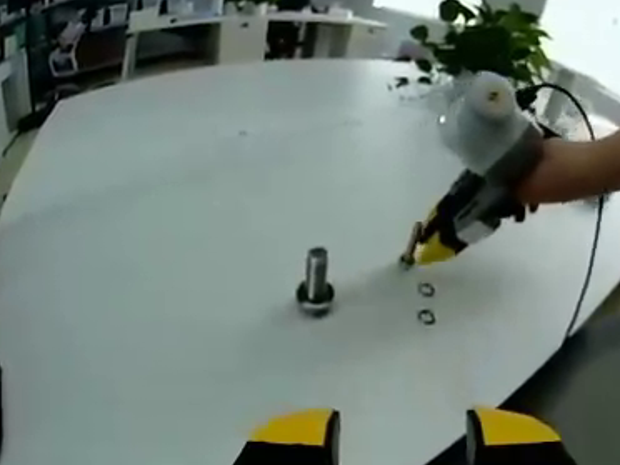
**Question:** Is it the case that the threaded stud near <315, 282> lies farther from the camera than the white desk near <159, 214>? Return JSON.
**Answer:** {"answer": false}

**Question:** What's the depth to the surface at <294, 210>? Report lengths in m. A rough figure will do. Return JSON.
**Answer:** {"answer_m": 0.46}

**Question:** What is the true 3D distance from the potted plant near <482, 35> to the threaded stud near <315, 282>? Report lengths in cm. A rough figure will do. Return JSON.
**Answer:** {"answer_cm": 88}

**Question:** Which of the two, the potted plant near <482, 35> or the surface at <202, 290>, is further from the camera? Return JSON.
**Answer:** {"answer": "potted plant near <482, 35>"}

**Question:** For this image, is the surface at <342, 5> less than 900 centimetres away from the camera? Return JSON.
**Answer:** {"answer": true}

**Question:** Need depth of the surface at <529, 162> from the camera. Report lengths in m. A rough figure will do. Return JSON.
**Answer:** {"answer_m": 0.25}

